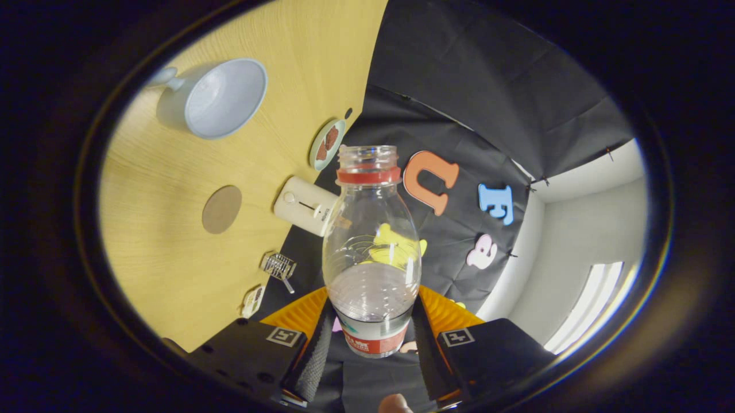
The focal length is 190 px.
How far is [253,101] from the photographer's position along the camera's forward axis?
103 mm

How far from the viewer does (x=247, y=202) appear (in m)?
0.34

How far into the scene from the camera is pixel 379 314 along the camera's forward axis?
0.301 feet

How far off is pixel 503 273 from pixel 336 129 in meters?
1.63

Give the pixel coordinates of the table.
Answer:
(166,269)

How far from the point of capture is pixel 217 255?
0.950 feet

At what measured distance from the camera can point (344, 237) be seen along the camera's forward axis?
0.302 feet

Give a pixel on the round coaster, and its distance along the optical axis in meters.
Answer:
(221, 209), 0.256 meters

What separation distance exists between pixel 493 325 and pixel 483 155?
4.173ft

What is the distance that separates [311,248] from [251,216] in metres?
0.43

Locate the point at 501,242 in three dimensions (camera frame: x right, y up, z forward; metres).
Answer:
(0.923, -0.244, 1.122)

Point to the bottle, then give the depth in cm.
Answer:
[371, 252], 8.9 cm

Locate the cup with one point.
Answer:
(212, 98)

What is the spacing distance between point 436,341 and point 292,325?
76mm

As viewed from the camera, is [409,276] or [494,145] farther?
[494,145]

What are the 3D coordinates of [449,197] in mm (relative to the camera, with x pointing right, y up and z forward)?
(430, 103, 1003)

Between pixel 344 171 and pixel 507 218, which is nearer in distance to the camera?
pixel 344 171

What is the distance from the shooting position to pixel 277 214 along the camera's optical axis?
0.47 m

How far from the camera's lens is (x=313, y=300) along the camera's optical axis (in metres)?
0.11

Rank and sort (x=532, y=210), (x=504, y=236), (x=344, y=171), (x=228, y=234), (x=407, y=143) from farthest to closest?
(x=532, y=210), (x=504, y=236), (x=407, y=143), (x=228, y=234), (x=344, y=171)

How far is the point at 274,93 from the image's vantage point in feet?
0.72
